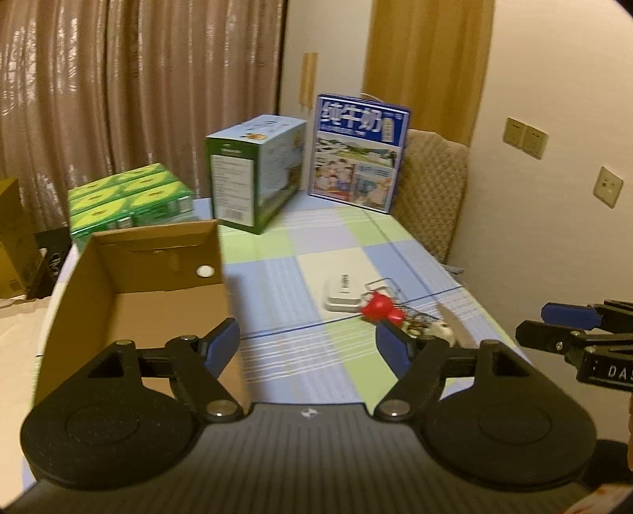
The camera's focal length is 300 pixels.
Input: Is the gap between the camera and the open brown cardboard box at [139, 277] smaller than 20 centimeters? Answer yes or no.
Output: No.
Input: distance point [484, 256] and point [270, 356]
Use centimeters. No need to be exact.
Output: Roughly 94 centimeters.
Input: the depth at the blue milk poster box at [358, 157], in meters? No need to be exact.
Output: 0.70 meters or so.
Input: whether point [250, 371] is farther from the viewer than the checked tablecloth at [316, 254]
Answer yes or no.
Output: No.
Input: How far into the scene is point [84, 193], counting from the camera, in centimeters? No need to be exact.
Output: About 52 centimeters.
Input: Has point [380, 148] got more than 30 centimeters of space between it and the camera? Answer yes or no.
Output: Yes.
